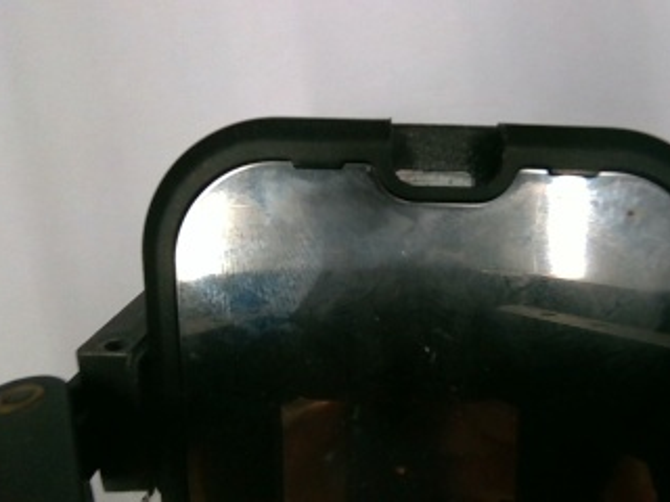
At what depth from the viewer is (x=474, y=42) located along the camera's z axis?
155 mm

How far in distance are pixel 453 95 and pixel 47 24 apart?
14.3cm

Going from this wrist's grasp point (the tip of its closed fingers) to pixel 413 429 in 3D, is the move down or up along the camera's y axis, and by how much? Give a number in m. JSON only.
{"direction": "down", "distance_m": 0.019}

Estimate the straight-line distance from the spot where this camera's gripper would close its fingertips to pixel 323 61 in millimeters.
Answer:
89

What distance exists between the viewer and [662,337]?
0.219 ft

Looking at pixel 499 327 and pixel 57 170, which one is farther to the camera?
pixel 57 170

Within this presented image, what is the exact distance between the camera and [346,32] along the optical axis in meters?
0.156

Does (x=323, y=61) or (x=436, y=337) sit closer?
(x=436, y=337)

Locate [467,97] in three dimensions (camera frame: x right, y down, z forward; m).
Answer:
(0.047, -0.054, 0.157)

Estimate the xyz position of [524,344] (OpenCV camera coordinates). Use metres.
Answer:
(0.029, 0.014, 0.067)

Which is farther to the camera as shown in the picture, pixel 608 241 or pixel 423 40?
pixel 423 40

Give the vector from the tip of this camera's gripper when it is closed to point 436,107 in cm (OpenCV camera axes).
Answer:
(2.2, -5.9, 4.6)

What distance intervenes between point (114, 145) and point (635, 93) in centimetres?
18.5

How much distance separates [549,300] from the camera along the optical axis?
0.218 feet

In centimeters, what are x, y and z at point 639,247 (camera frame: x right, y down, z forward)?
(4.5, 0.0, 6.4)

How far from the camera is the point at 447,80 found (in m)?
0.157

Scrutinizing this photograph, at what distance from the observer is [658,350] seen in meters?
0.067

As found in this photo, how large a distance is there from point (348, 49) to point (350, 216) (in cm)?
11.2

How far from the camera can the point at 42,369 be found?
171mm

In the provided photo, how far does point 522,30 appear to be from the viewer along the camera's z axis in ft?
0.506

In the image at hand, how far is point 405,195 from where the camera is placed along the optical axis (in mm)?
64

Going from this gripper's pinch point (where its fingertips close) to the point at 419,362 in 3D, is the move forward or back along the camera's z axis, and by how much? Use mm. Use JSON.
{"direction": "back", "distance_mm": 43}

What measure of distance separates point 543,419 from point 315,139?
0.181 feet

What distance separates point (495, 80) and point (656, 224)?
0.108m
